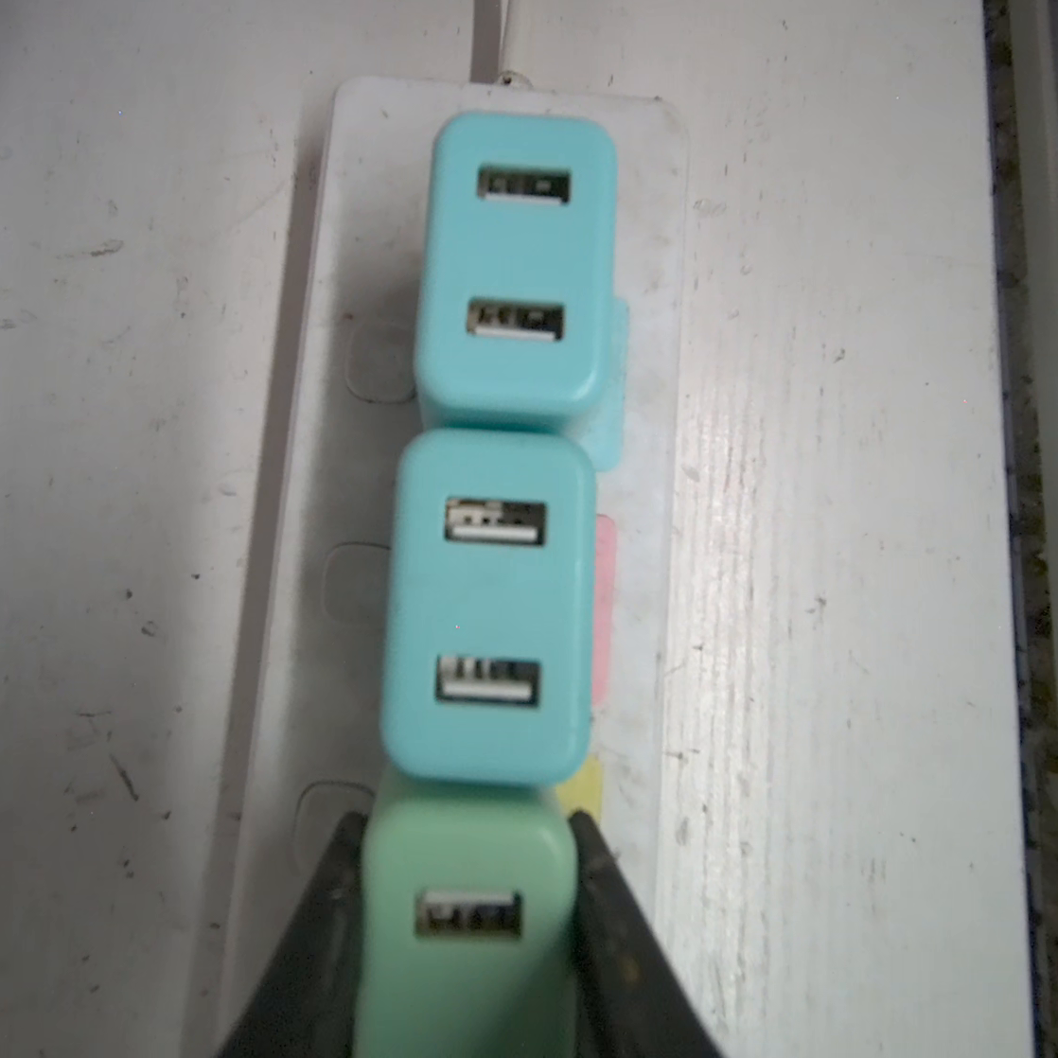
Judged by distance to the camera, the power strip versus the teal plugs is farther.
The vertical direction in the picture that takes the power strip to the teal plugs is up.
